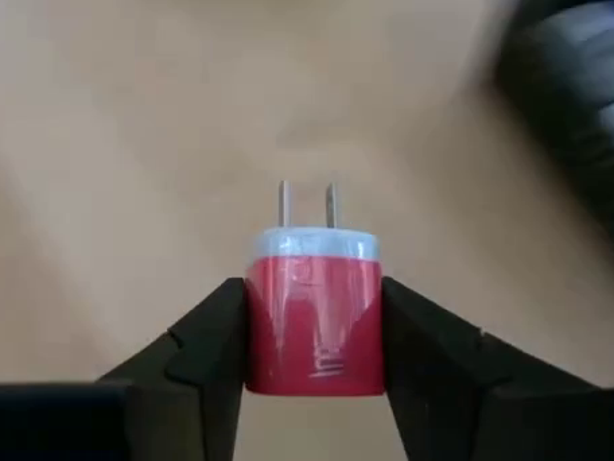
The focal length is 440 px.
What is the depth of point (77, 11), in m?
0.22
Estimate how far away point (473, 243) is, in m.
0.18
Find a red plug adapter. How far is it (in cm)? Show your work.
Location: (313, 278)
Endpoints: (248, 289), (380, 289)
Apparent size = 380 - 248 = 132 px
Actual size: about 2.8 cm
Distance = focal length * actual size / apparent size = 440 * 2.8 / 132 = 9.3 cm
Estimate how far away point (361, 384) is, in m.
0.09
